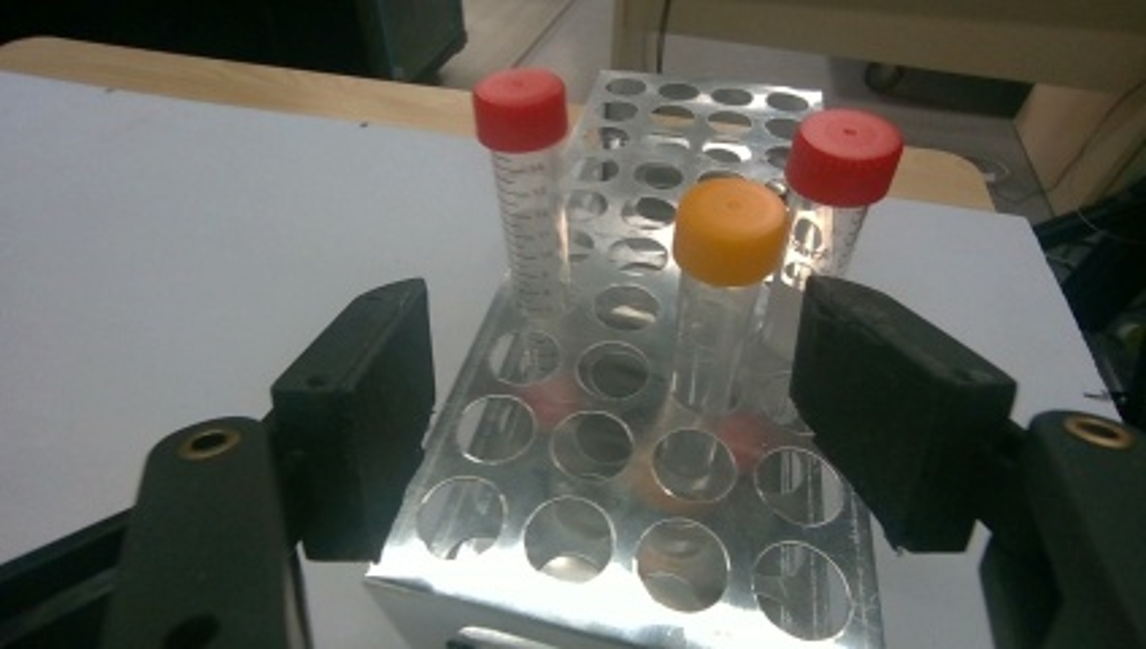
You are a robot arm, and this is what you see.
Question: Taking image rows numbered from the top, is the row of the cap near 520,95 minus the row of the orange-capped tube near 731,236 negative or positive?
Answer: Negative

Question: In a horizontally flipped copy of this photo, is the orange-capped tube to the right or left of the cap near 520,95?
Answer: Left

Question: If a cover slid in from the right edge of the image, would the orange-capped tube be hidden before or after the cap near 520,95?
Answer: Before

